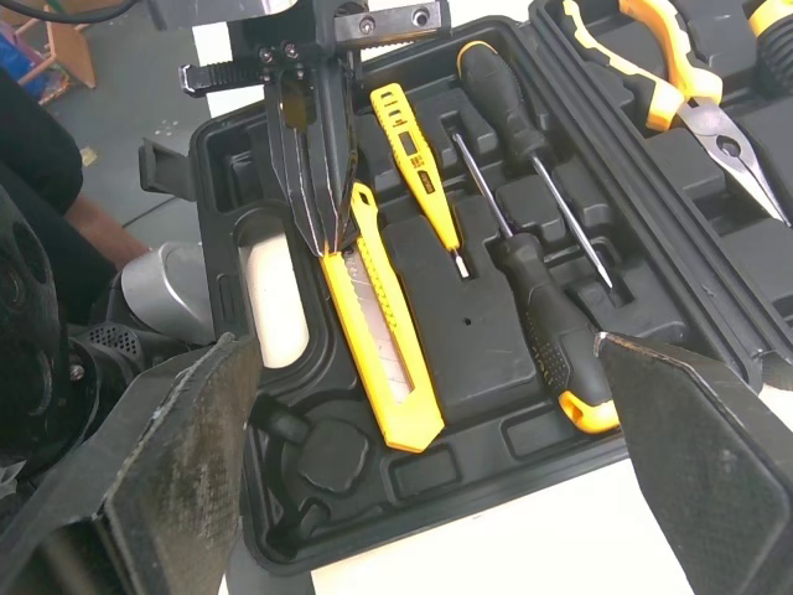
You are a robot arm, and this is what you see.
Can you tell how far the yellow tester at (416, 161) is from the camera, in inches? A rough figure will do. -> 9
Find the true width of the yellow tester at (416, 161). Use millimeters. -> 16
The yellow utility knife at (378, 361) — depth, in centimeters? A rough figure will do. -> 20
